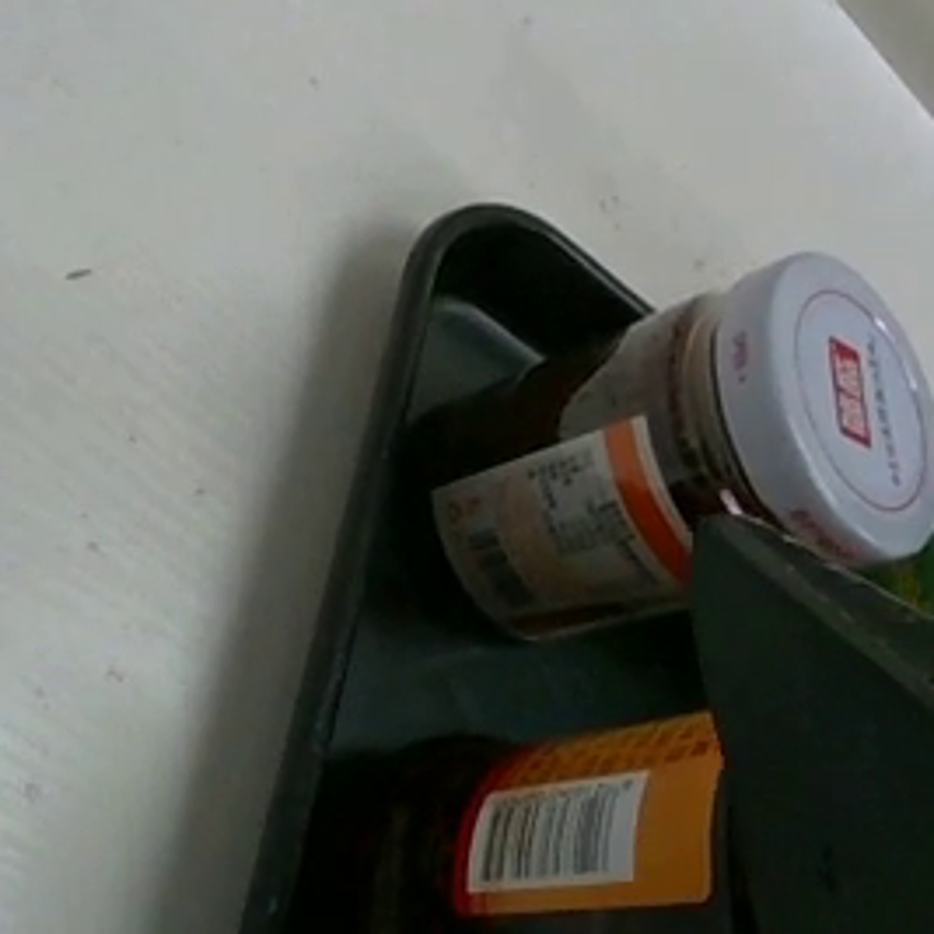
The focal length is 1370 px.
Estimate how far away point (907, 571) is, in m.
0.316
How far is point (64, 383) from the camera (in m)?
0.261
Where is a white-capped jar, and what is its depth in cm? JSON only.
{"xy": [764, 397], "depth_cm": 24.4}
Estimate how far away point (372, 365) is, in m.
0.316
